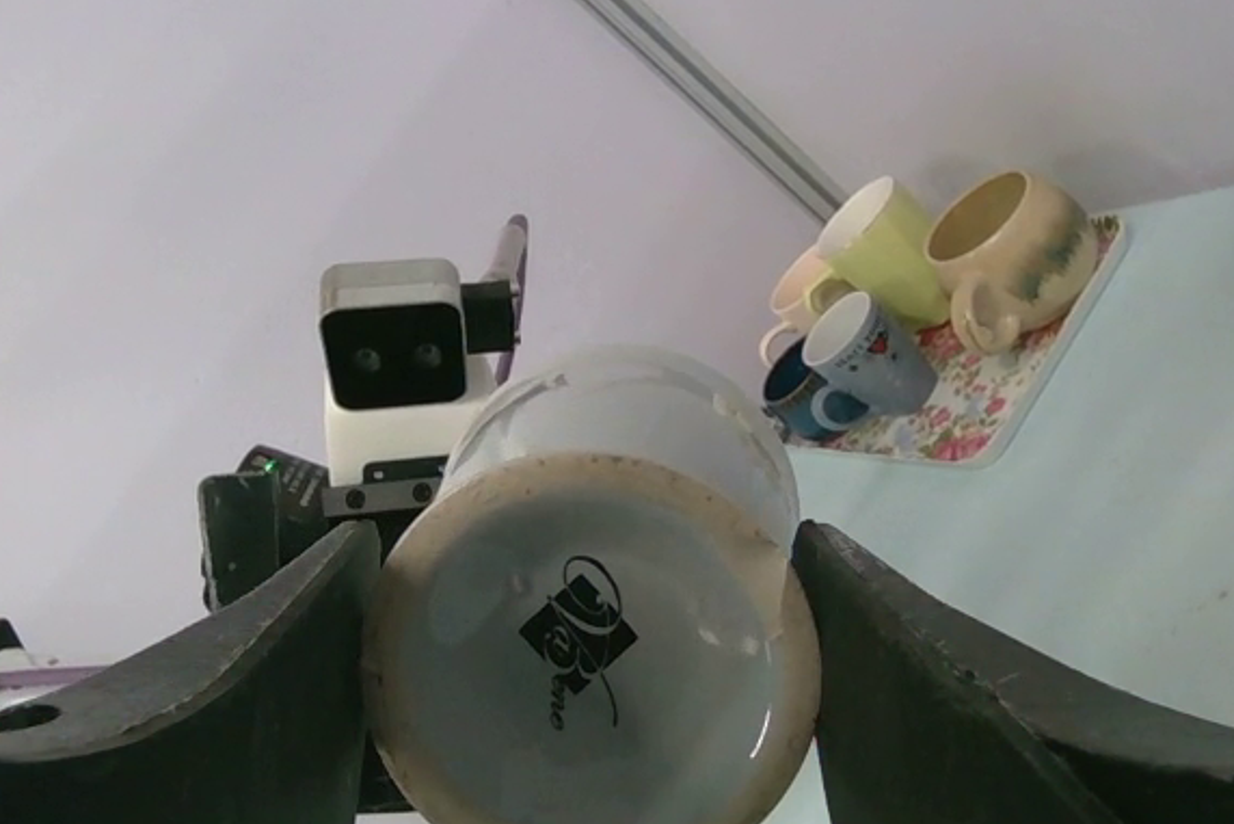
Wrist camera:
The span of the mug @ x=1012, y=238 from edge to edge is 4.0 inches.
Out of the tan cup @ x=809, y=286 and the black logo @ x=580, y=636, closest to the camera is the black logo.
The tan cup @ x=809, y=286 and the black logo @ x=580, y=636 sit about 27.0 inches from each other.
